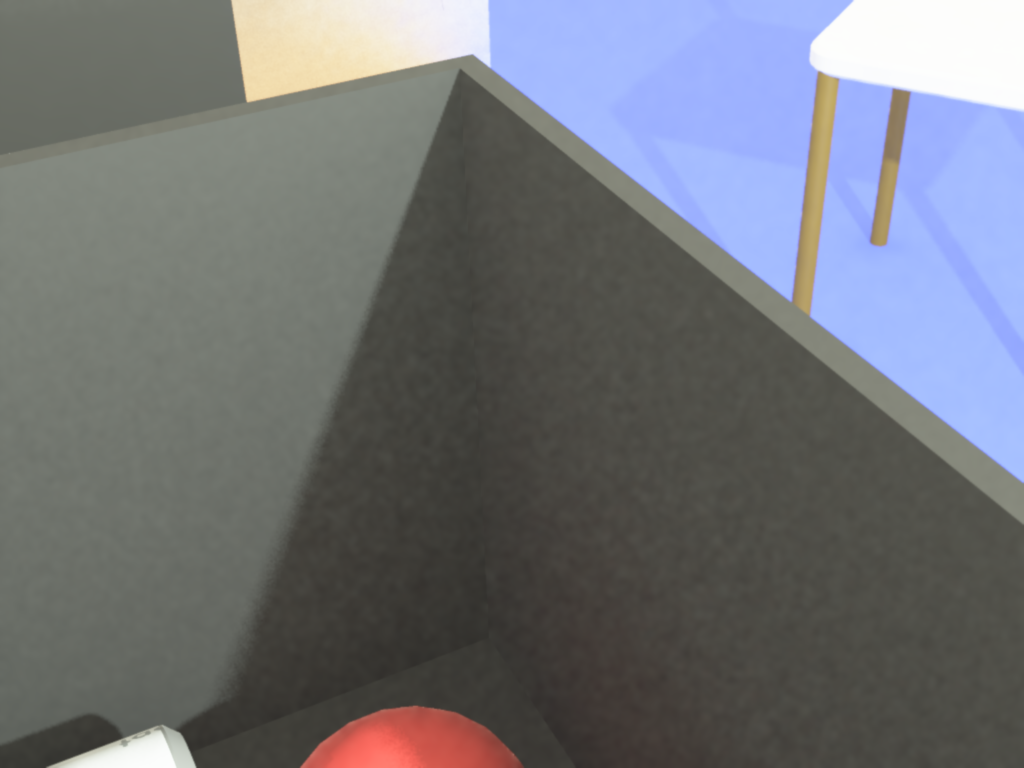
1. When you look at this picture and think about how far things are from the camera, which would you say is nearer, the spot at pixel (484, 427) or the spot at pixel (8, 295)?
the spot at pixel (8, 295)
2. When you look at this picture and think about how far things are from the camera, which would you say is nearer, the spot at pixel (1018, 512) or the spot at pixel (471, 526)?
the spot at pixel (1018, 512)
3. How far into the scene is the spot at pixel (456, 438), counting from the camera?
~42.7 cm
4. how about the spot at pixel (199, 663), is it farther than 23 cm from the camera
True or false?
true
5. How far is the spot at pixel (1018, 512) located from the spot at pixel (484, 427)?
~23.2 cm
